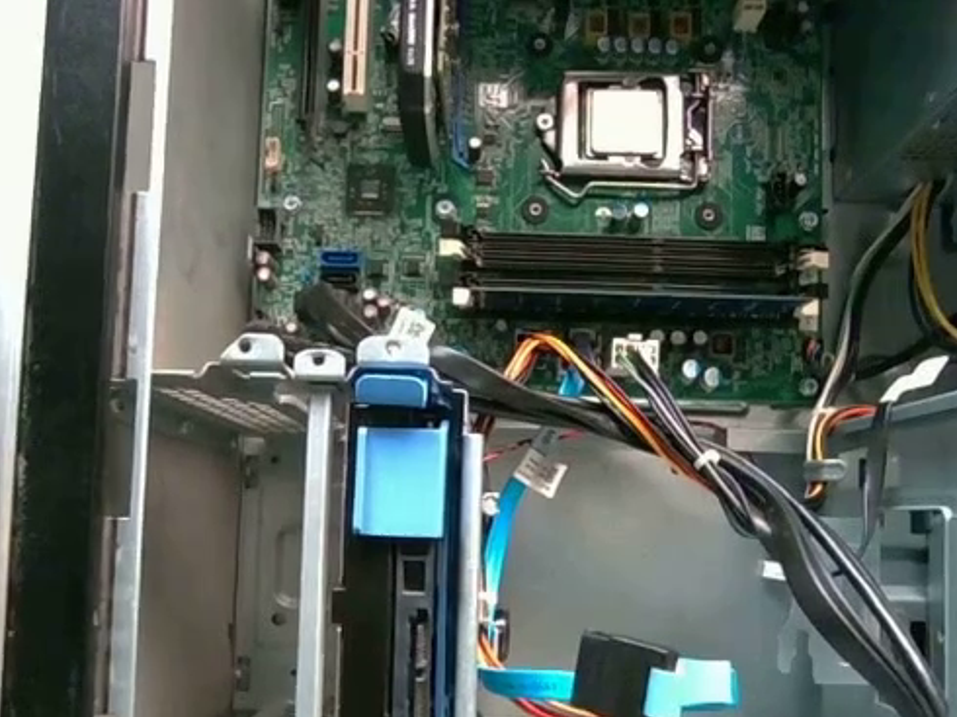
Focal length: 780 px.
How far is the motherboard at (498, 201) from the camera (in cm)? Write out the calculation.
Real size ≈ 24.4 cm
Opposite edges: (258, 201), (821, 201)
Size in pixels = 821 - 258 = 563 px
Depth = focal length · real size / size in pixels = 780 · 24.4 / 563 = 33.8 cm
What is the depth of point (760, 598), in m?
0.342
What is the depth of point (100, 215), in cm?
17.2
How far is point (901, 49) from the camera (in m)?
0.290
